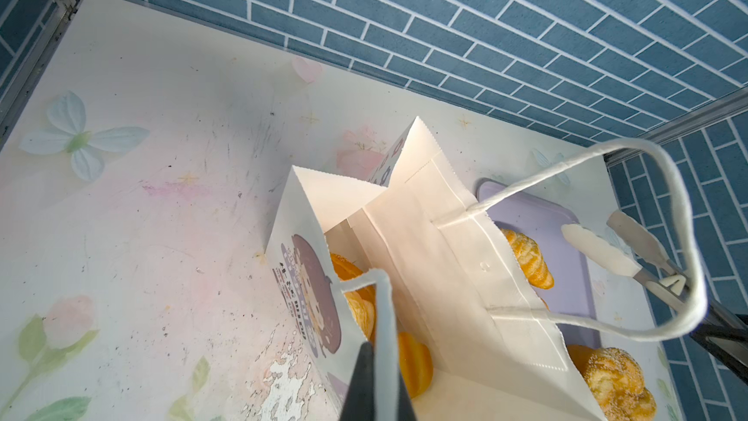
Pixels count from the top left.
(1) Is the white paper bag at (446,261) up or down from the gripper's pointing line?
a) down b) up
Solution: a
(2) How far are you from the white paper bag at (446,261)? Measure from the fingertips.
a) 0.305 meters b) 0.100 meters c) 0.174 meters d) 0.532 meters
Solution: c
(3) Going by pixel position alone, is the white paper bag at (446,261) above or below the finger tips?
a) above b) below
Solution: a
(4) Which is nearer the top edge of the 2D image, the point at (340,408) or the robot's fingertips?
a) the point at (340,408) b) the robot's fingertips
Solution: b
